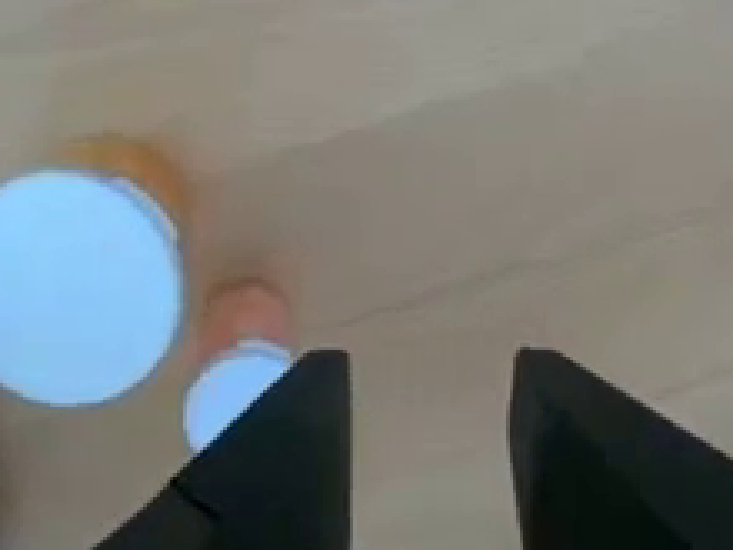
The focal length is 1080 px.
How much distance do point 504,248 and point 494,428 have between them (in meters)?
0.050

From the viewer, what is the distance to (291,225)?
10.79 inches

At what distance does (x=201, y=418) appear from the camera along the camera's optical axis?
0.722ft

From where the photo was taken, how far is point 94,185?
0.198m

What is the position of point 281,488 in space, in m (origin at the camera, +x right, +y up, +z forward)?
(-0.006, -0.015, 0.075)

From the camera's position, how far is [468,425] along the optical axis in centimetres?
29.5

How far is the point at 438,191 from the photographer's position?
0.275 meters

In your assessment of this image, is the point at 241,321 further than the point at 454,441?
No

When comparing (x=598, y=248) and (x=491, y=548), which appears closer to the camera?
(x=598, y=248)

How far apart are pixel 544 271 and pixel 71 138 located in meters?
0.126

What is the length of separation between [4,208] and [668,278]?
0.568ft

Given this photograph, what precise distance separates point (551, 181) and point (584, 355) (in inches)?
1.92

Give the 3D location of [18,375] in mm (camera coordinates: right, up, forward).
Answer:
(-67, -19, 206)

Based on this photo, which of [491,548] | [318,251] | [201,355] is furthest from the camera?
[491,548]

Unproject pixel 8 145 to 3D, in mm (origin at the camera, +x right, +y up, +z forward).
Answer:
(-88, 32, 261)

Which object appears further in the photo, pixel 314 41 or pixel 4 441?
pixel 4 441

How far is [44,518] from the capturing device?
0.290 meters

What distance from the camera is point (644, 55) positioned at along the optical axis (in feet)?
0.889

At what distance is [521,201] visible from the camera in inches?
10.97

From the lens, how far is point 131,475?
0.289m

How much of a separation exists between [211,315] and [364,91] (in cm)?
6.7

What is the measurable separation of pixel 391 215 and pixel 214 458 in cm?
19.9

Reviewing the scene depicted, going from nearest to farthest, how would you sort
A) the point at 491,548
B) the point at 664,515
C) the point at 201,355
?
the point at 664,515
the point at 201,355
the point at 491,548
